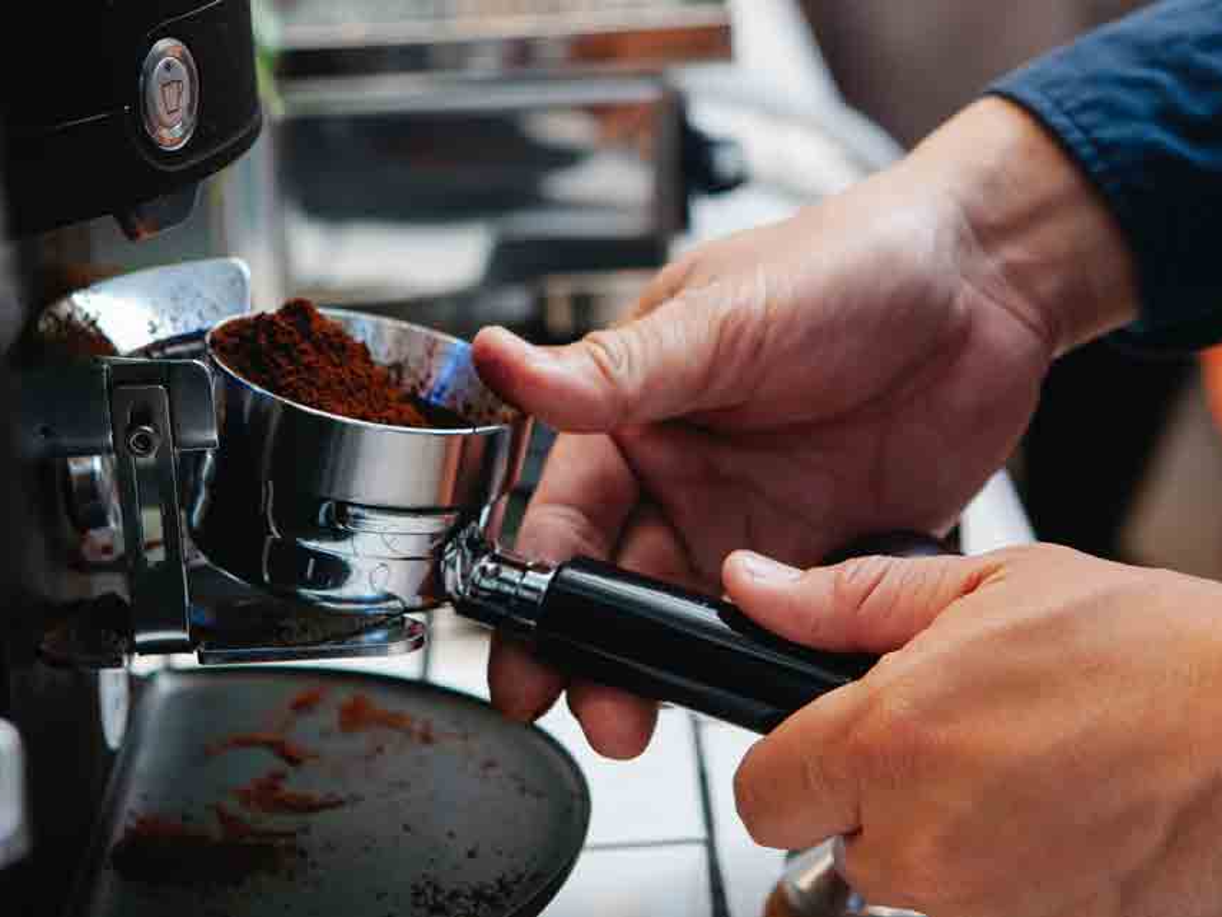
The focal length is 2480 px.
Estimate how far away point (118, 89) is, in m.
0.499
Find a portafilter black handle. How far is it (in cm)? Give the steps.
Pixel: (666, 635)
Endpoints: (457, 605), (872, 663)
Size in the image = sqrt((872 - 457)^2 + (663 - 605)^2) = 419 px
Actual size: about 9.6 cm
Distance = focal length * actual size / size in the image = 2480 * 9.6 / 419 = 56.8 cm
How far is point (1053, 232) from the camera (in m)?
0.712
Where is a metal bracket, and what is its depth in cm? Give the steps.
Pixel: (139, 471)
Endpoints: (102, 358), (181, 650)
Size in the image = sqrt((181 - 102)^2 + (650 - 358)^2) = 302 px
Actual size: about 6.4 cm
Distance = focal length * actual size / size in the image = 2480 * 6.4 / 302 = 52.6 cm
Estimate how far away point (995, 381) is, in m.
0.719
